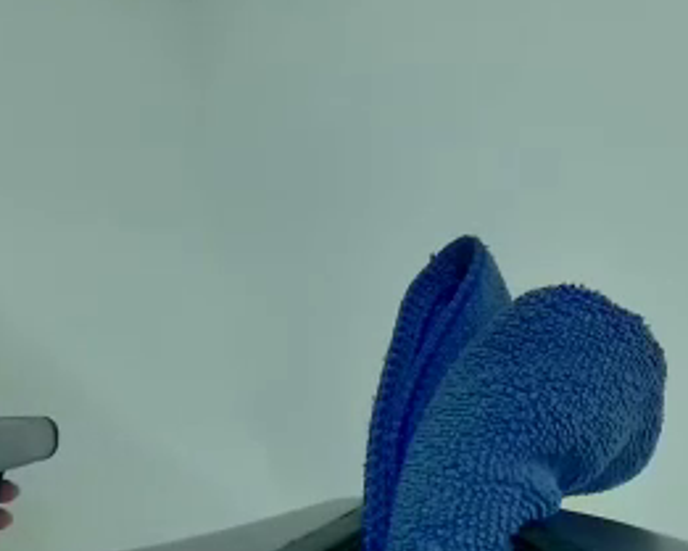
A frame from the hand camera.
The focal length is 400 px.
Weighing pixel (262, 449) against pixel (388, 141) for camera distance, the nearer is pixel (388, 141).
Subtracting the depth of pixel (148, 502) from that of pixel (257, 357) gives 25.6 cm.
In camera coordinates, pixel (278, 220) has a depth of 89.6 cm.
